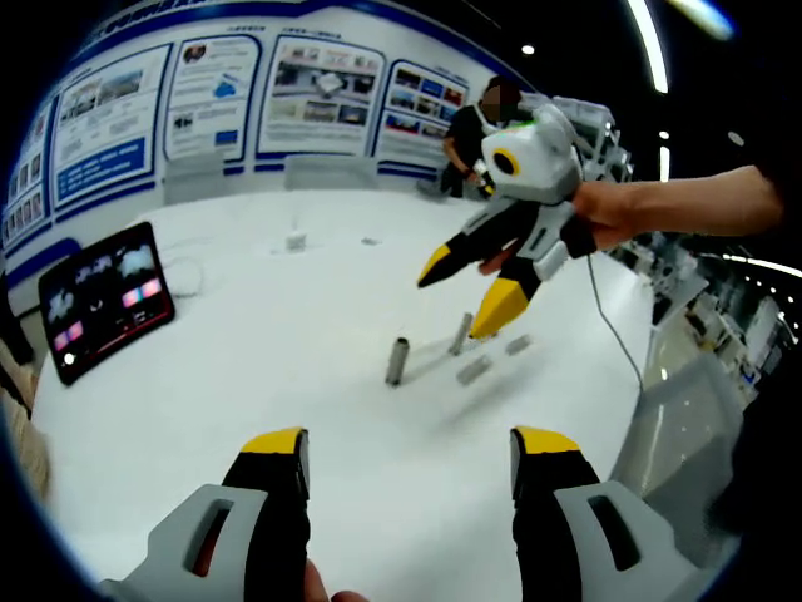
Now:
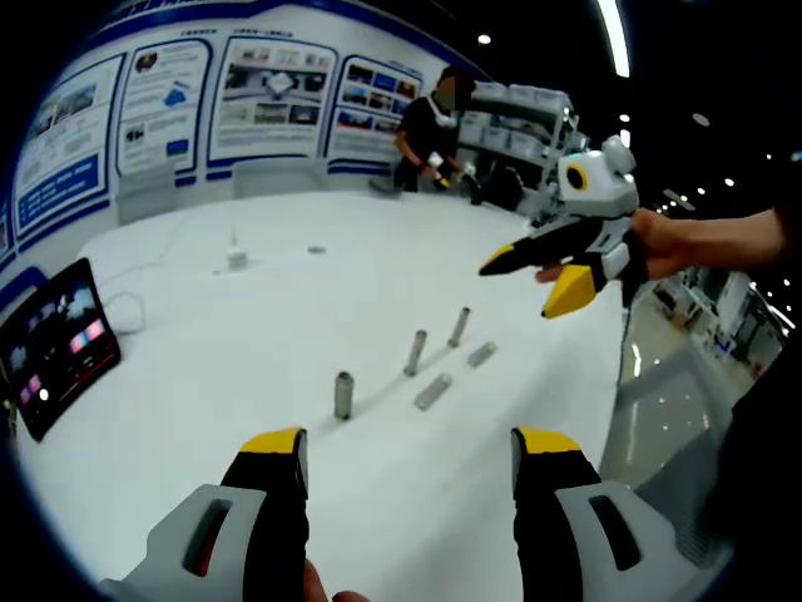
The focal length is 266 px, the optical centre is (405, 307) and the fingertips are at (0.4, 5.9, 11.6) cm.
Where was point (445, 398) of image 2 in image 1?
[484, 379]
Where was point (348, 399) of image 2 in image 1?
[401, 365]
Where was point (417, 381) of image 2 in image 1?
[461, 359]
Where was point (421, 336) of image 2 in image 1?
[468, 318]
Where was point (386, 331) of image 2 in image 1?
[434, 315]
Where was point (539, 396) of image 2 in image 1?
[568, 388]
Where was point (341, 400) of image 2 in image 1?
[394, 365]
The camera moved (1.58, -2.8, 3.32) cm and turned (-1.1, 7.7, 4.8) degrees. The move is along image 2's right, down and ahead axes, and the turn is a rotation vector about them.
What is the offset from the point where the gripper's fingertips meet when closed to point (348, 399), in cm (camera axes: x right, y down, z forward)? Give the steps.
Same point in image 1: (401, 365)
Lens distortion: too large to triangulate
Depth by eye ~ 21.2 cm
Right of the camera ~ -4.8 cm
Down from the camera ~ 7.8 cm
From the fingertips = (right, down, depth) - fingertips = (-4.8, 7.8, 21.2) - (0.4, 5.9, 11.6) = (-5.2, 1.9, 9.6) cm
Would closing now pinch that exact spot? no
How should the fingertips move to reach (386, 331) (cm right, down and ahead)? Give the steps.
Same point in image 1: (434, 315)
Lens distortion: small
Corrected for the turn = (434, 315) rotated by (1.1, -7.7, -4.8) degrees = (399, 309)
Disparity in y = 309 - 331 = -22 px
Pixels from centre = 309 - 307 = 2 px
Depth = (focal length * move down - pixels from centre * move ahead) / disparity = (266 * (-2.8) - 2 * 3.32) / (-22) = (-744.8 - 6.64) / (-22) = -751.44 / (-22) = 34.2 cm
Right of the camera = (x - centre x) * depth / focal length = (386 - 405) * 34.2 / 266 = -2.4 cm
Down from the camera = (y - centre y) * depth / focal length = (331 - 307) * 34.2 / 266 = 3.1 cm
From the fingertips = (right, down, depth) - fingertips = (-2.4, 3.1, 34.2) - (0.4, 5.9, 11.6) = (-2.8, -2.8, 22.6) cm
Would closing now pinch that exact spot? no
